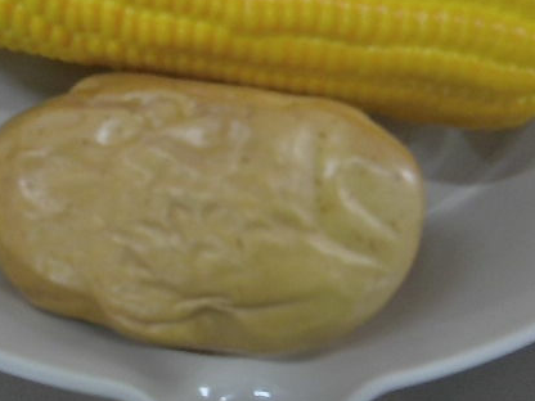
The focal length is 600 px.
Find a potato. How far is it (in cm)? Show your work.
Location: (198, 211)
Endpoints: (181, 348), (214, 84)
Apparent span = sqrt((214 - 181)**2 + (348 - 84)**2) = 266 px
True span ~ 5.9 cm
Distance from the camera = focal length * true span / apparent span = 600 * 5.9 / 266 = 13.3 cm
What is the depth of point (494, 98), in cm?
14.2
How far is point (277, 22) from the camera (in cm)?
12.9
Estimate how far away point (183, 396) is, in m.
0.13
